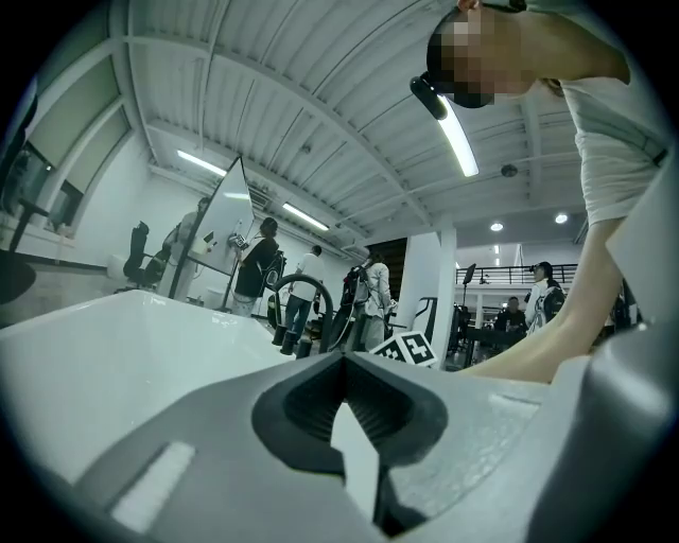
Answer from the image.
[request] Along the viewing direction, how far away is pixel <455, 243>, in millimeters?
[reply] 2317 millimeters
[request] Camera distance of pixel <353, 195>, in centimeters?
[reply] 285.1 centimeters
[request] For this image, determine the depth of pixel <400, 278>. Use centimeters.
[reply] 394.7 centimeters
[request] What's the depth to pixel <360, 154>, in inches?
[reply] 76.7 inches
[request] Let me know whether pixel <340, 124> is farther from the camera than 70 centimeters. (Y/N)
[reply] Y
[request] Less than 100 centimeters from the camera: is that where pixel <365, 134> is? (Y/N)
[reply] N
